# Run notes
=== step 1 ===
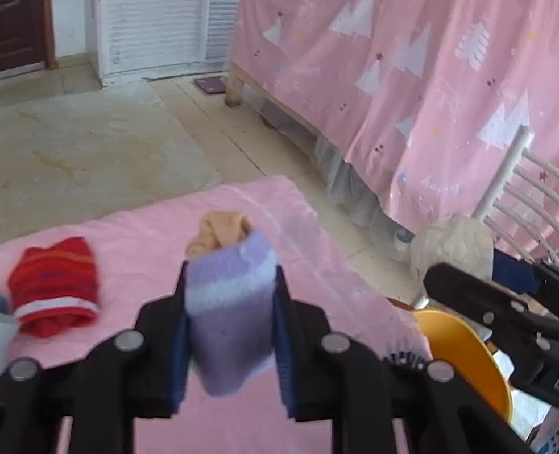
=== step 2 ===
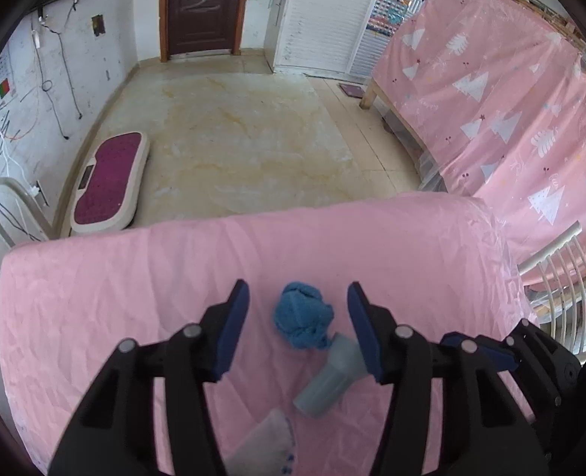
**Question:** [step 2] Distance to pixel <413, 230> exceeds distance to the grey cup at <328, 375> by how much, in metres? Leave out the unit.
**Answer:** 0.08

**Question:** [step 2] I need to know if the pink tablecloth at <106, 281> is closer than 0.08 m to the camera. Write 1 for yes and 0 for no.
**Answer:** 0

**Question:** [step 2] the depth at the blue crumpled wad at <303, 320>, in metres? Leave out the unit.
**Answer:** 0.11

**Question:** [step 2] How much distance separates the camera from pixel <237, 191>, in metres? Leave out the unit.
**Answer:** 1.08

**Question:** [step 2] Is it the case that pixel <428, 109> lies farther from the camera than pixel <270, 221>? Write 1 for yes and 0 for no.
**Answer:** 1

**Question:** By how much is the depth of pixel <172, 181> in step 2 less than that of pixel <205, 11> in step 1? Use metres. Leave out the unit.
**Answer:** 1.03

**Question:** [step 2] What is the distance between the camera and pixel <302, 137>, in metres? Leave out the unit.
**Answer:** 1.35

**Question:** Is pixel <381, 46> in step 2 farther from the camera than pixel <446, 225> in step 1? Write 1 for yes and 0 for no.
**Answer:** 1

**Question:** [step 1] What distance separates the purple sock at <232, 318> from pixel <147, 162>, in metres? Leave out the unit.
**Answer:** 1.60

